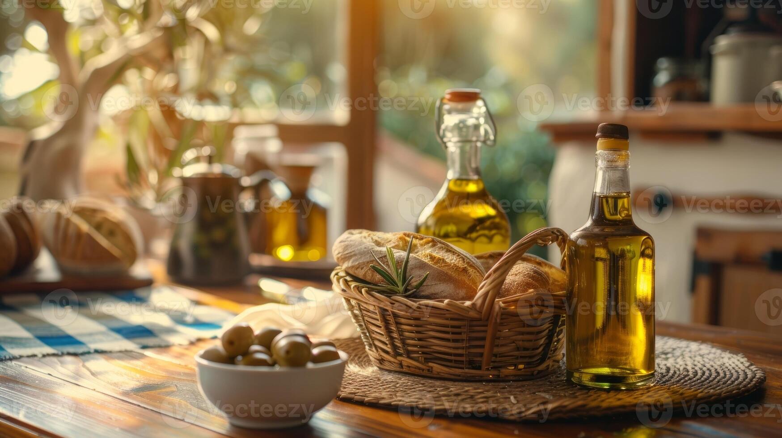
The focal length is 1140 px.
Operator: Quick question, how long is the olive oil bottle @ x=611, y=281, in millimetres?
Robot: 256
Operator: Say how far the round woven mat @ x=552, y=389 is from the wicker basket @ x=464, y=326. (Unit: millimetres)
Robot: 106
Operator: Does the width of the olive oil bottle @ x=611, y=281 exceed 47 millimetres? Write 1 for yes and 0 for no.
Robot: 1
